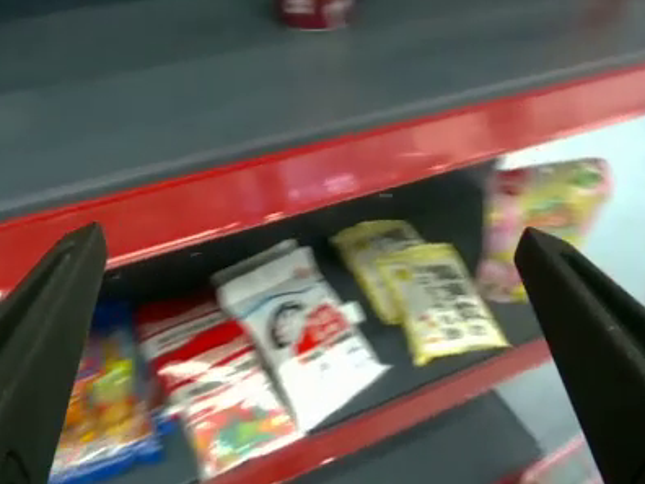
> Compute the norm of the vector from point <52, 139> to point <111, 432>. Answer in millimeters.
364
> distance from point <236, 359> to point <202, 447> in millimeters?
105
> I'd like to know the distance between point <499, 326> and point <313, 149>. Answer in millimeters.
507
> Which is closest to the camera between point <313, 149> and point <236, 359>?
point <313, 149>
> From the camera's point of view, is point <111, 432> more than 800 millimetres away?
no
